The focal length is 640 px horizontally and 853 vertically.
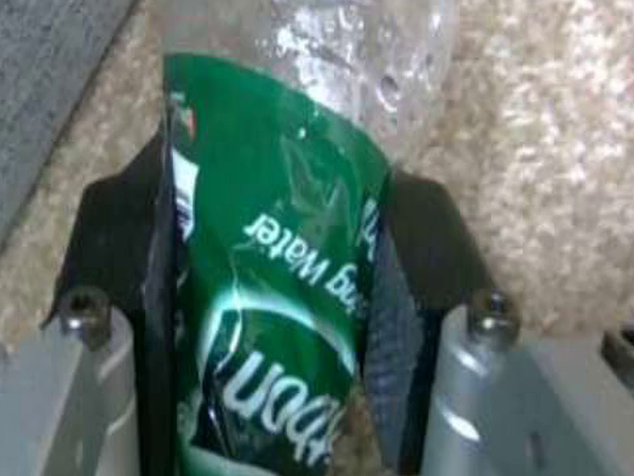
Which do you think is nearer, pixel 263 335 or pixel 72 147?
pixel 263 335

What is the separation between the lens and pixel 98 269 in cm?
8.9

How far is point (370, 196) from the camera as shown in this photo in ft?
0.35

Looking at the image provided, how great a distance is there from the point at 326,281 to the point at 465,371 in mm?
23

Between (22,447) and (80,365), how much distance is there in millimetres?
12

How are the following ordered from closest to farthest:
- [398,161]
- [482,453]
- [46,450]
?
[46,450], [482,453], [398,161]

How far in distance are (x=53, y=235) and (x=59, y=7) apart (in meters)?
0.04

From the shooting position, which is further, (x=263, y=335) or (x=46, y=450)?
(x=263, y=335)

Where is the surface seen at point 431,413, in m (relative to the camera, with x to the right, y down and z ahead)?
(0.015, 0.018, 0.094)

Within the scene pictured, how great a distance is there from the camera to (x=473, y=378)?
8.7 cm

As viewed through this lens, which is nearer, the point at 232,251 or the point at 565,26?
the point at 232,251

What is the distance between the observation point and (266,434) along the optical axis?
9.9 centimetres

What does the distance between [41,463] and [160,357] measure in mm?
32

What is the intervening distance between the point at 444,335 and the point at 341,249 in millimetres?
19

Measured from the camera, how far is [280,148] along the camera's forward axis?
9.8 centimetres

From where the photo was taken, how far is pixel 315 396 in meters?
0.10

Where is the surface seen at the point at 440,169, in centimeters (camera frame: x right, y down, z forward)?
(2.5, -1.1, 13.6)

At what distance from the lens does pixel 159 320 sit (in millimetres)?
92

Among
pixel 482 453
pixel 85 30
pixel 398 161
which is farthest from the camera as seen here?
pixel 85 30

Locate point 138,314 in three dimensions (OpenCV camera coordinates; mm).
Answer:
(-24, 8, 85)

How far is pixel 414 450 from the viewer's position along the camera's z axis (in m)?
0.10

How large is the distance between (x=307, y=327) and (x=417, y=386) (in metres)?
0.02

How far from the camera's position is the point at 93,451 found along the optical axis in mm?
75
